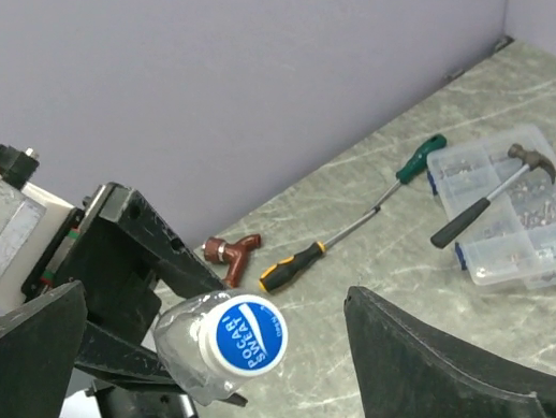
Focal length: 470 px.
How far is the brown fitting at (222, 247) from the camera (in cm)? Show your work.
Physical span ≈ 7.2 cm
Edge pixels: (207, 239), (247, 262)
Span in pixels = √((247 − 207)² + (262 − 239)²) = 46 px
Distance from the camera = focal length × physical span / span in pixels = 470 × 7.2 / 46 = 73.6 cm
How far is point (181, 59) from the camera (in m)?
0.578
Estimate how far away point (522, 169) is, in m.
0.542
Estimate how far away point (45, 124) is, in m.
0.564
